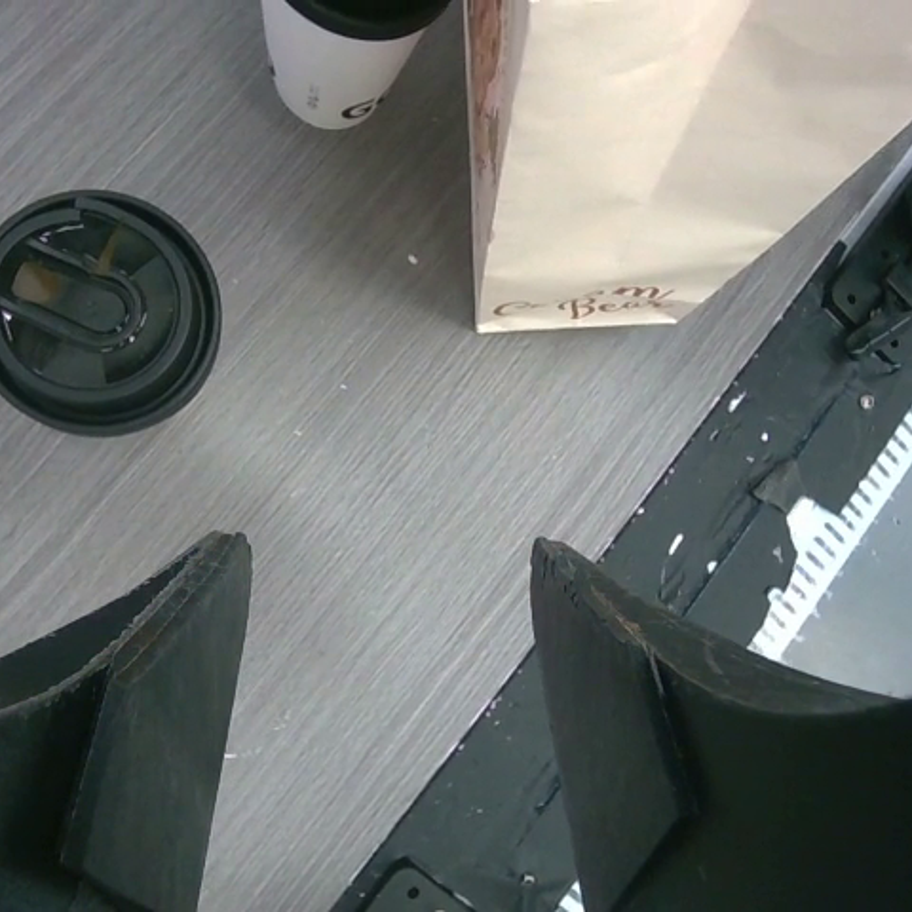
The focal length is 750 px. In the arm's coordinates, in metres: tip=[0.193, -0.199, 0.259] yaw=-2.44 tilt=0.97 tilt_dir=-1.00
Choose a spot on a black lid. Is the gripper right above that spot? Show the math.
Black lid: pixel (92, 293)
Where the gripper would land: (302, 533)
Error right in the image ~ -0.084 m
Error up in the image ~ 0.085 m
Image right, in the arm's axes = (cos(yaw), sin(yaw)) = (cos(-2.44), sin(-2.44)) = (-0.764, -0.645)
Image up, in the arm's axes = (-sin(yaw), cos(yaw)) = (0.645, -0.764)
Move = error right * image right + error up * image up = -0.084 * (-0.764, -0.645) + 0.085 * (0.645, -0.764) = (0.119, -0.011) m
Goal = tip + move = (0.193, -0.199) + (0.119, -0.011) = (0.312, -0.210) m
Length of the move = sqrt(0.119**2 + (-0.011)**2) = 0.120 m
Lined up (within 0.02 m)? 0.120 >= 0.02, so no
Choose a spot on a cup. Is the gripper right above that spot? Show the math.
Cup: pixel (337, 52)
Where the gripper would land: (302, 533)
Error right in the image ~ 0.005 m
Error up in the image ~ 0.205 m
Image right, in the arm's axes = (cos(yaw), sin(yaw)) = (cos(-2.44), sin(-2.44)) = (-0.764, -0.645)
Image up, in the arm's axes = (-sin(yaw), cos(yaw)) = (0.645, -0.764)
Move = error right * image right + error up * image up = 0.005 * (-0.764, -0.645) + 0.205 * (0.645, -0.764) = (0.128, -0.160) m
Goal = tip + move = (0.193, -0.199) + (0.128, -0.160) = (0.321, -0.359) m
Length of the move = sqrt(0.128**2 + (-0.160)**2) = 0.205 m
Lined up (within 0.02 m)? 0.205 >= 0.02, so no
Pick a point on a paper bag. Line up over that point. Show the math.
Paper bag: pixel (654, 137)
Where the gripper would land: (302, 533)
Error right in the image ~ 0.090 m
Error up in the image ~ 0.122 m
Image right, in the arm's axes = (cos(yaw), sin(yaw)) = (cos(-2.44), sin(-2.44)) = (-0.764, -0.645)
Image up, in the arm's axes = (-sin(yaw), cos(yaw)) = (0.645, -0.764)
Move = error right * image right + error up * image up = 0.090 * (-0.764, -0.645) + 0.122 * (0.645, -0.764) = (0.010, -0.151) m
Goal = tip + move = (0.193, -0.199) + (0.010, -0.151) = (0.203, -0.350) m
Length of the move = sqrt(0.010**2 + (-0.151)**2) = 0.151 m
Lined up before moving (within 0.02 m)? 0.151 >= 0.02, so no
